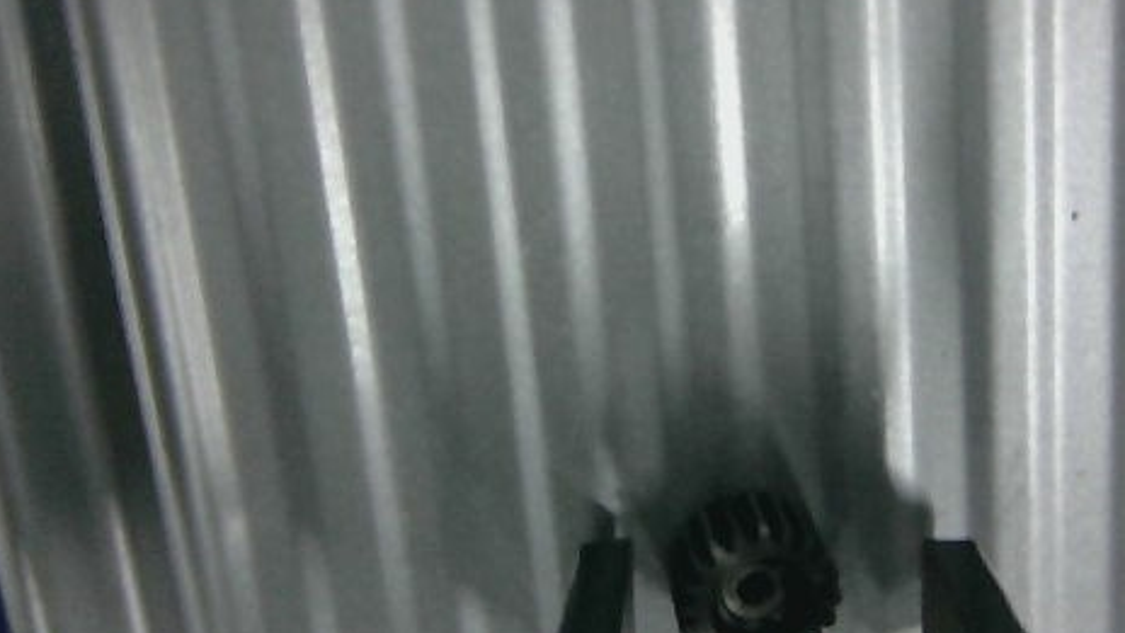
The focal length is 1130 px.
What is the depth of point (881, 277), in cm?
14.8
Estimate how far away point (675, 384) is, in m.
0.150
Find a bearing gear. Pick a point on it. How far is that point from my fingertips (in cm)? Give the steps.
Where the fingertips would meet: at (776, 607), depth ≈ 16.0 cm
Bearing gear: at (755, 578), depth ≈ 14.8 cm
Ahead = object depth - fingertip depth = 14.8 - 16.0 = -1.2 cm
Right of the fingertips ≈ -0.4 cm
Down from the fingertips ≈ -0.8 cm
Distance = √(ahead² + right² + down²) = √((-1.2)² + (-0.4)² + (-0.8)²) = 1.5 cm
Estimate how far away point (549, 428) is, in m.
0.150
